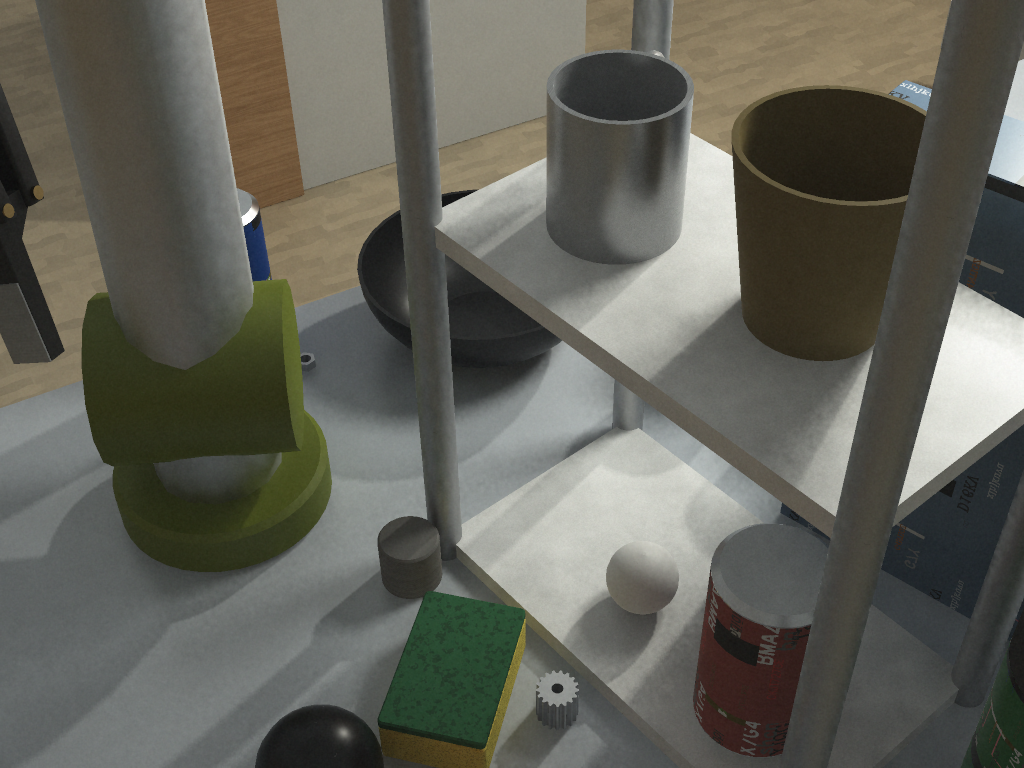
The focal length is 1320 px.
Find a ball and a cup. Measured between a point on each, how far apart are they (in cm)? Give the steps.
Ball: pixel (642, 577), depth: about 75.4 cm
Cup: pixel (814, 241), depth: about 52.8 cm
Difference in the image plane: about 17.4 cm
Depth difference = 75.4 - 52.8 = 22.6 cm
Straight-line distance = sqrt(difference in the image plane^2 + depth difference^2) = sqrt(17.4^2 + 22.6^2) = 28.5 cm
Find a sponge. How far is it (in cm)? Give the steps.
Position in the image: (453, 682)
Edge pixels: (398, 665), (509, 699)
Apparent span = sqrt((509 - 398)^2 + (699 - 665)^2) = 116 px
Real span: about 6.4 cm
Depth = focal length * real span / apparent span = 1320 * 6.4 / 116 = 72.8 cm
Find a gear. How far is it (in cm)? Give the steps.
Position in the image: (557, 700)
Edge pixels: (557, 673), (557, 730)
Apparent span = 730 - 673 = 57 px
Real span: about 3.1 cm
Depth = focal length * real span / apparent span = 1320 * 3.1 / 57 = 71.8 cm
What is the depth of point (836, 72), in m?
2.90
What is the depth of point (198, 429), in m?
0.76
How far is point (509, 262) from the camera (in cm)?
63.8
